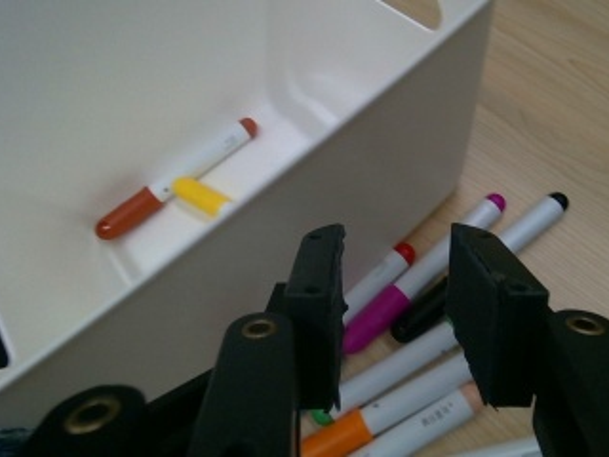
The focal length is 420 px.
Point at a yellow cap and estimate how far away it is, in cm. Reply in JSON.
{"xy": [191, 191], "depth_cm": 28.3}
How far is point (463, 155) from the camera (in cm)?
23.4
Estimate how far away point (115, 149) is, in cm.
26.9
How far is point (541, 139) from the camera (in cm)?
28.4
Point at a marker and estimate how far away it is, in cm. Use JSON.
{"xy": [134, 212], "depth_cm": 28.1}
